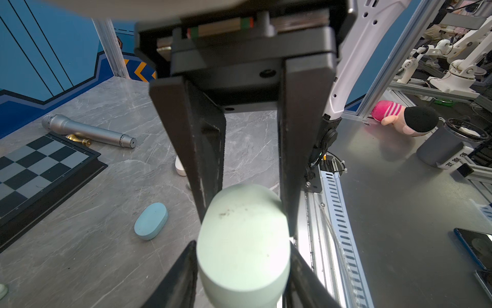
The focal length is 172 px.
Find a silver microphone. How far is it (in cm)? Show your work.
Location: (88, 132)
Edges: (42, 119), (134, 147)
Apparent size = √((134 - 42)² + (147 - 119)²) = 96 px
Physical size ≈ 23.6 cm
Depth = focal length × physical size / apparent size = 172 × 23.6 / 96 = 42.3 cm
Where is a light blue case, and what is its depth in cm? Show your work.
Location: (150, 221)
Edges: (142, 213), (161, 229)
Apparent size = √((161 - 142)² + (229 - 213)²) = 25 px
Physical size ≈ 4.5 cm
Depth = focal length × physical size / apparent size = 172 × 4.5 / 25 = 31.0 cm
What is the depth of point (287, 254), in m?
0.069
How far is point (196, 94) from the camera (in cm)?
9.0
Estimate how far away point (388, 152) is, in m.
0.529
